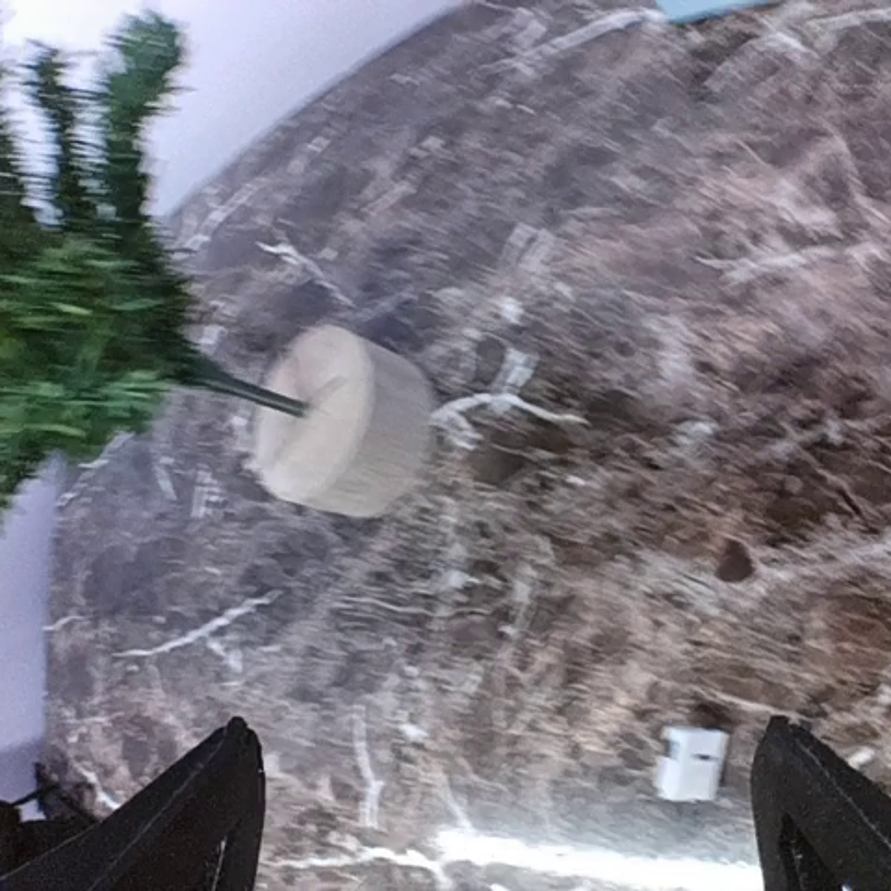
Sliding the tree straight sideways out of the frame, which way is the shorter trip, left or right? left
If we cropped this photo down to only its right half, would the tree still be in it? no
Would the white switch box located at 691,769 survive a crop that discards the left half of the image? yes
